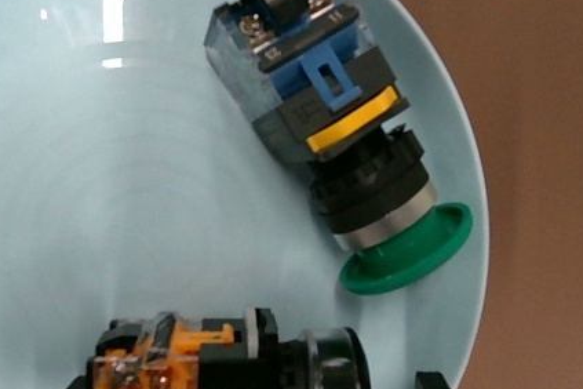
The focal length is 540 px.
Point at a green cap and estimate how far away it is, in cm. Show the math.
Position in the image: (404, 260)
Endpoints: (347, 289), (471, 218)
Span in the image = √((471 − 347)² + (289 − 218)²) = 143 px
True span ≈ 3.6 cm
Distance = focal length × true span / span in the image = 540 × 3.6 / 143 = 13.6 cm
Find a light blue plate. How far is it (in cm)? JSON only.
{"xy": [61, 174], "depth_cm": 14.2}
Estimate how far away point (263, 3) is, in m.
0.118
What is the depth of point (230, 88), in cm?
14.6
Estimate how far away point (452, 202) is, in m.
0.149
